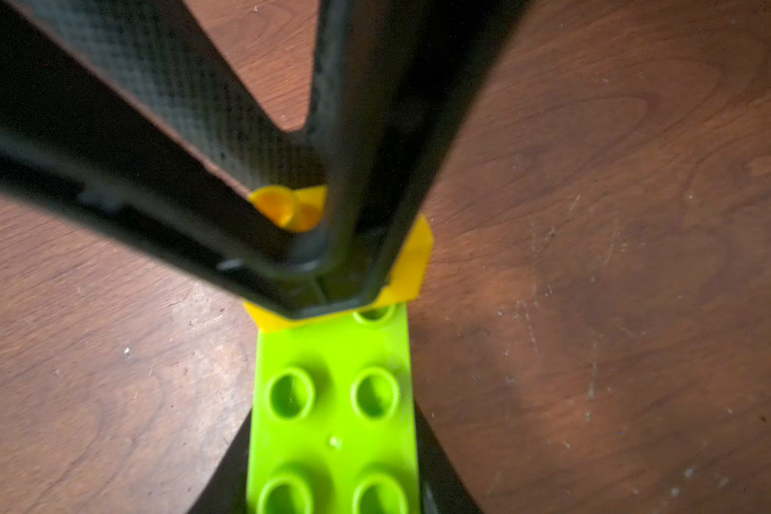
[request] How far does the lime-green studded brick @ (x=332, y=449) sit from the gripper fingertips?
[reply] Around 3.4 centimeters, I'd say.
